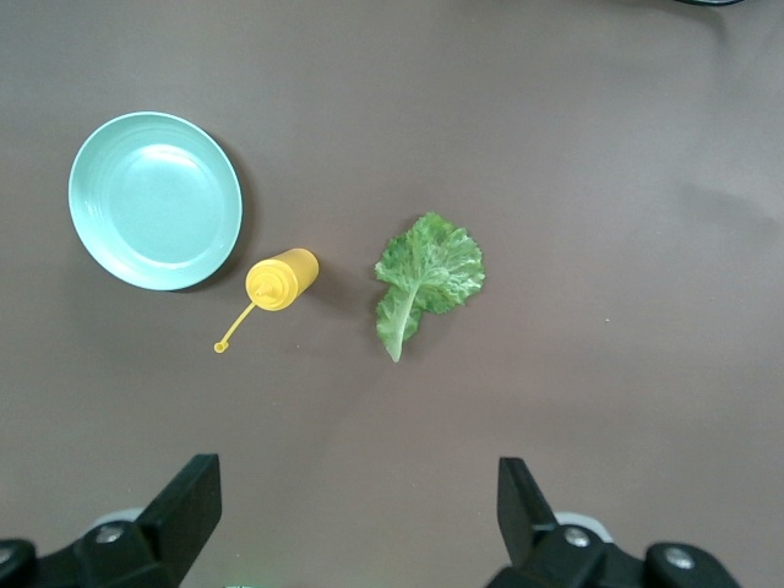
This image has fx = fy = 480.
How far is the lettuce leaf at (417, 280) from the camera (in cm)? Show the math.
True size ≈ 14.0 cm
Edges: (378, 315), (468, 236)
Size in pixels = √((468 - 378)² + (315 - 236)²) = 120 px
Depth = focal length · true size / size in pixels = 480 · 14.0 / 120 = 56.0 cm
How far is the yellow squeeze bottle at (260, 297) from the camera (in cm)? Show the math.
True size ≈ 3.7 cm
Edges: (246, 277), (270, 311)
Size in pixels = √((270 - 246)² + (311 - 277)²) = 42 px
Depth = focal length · true size / size in pixels = 480 · 3.7 / 42 = 42.3 cm
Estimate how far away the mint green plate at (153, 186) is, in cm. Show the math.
True size ≈ 19.9 cm
Edges: (155, 113), (155, 289)
Size in pixels = 289 - 113 = 176 px
Depth = focal length · true size / size in pixels = 480 · 19.9 / 176 = 54.3 cm
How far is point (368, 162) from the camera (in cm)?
54.8
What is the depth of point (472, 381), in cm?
59.4
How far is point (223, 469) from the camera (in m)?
0.62
